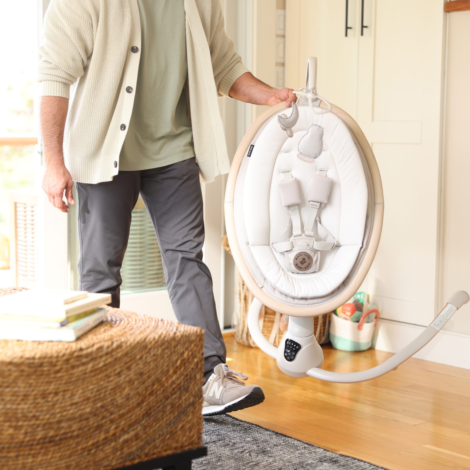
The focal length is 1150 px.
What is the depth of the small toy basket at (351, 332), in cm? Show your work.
Edge pixels: (329, 325), (375, 325)
True size ≈ 18.6 cm
Size in pixels = 375 - 329 = 46 px
Distance from the camera = focal length × true size / size in pixels = 1150 × 18.6 / 46 = 465.0 cm
